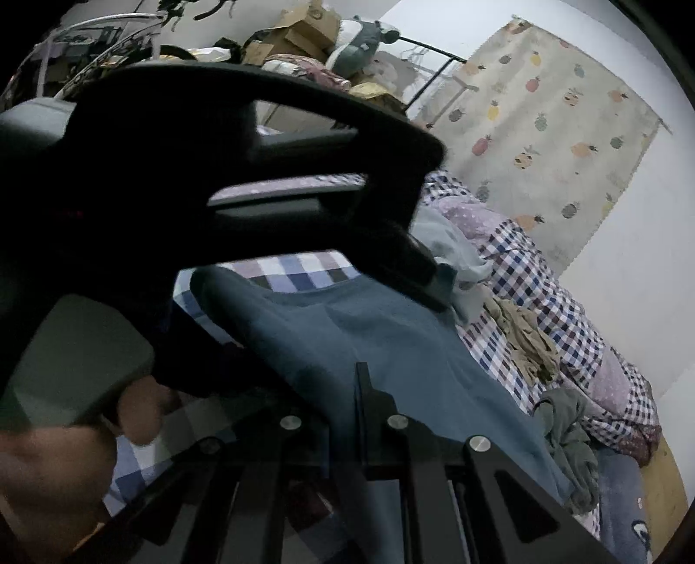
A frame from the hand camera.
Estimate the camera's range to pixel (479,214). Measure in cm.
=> Roughly 80.3 cm from the viewpoint.
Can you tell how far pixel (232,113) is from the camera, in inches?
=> 1.5 in from the camera.
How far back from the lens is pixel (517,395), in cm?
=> 39.6 cm or so.
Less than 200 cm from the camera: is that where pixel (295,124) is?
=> Yes.
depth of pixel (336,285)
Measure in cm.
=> 25.1 cm.
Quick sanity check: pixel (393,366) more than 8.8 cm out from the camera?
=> Yes.
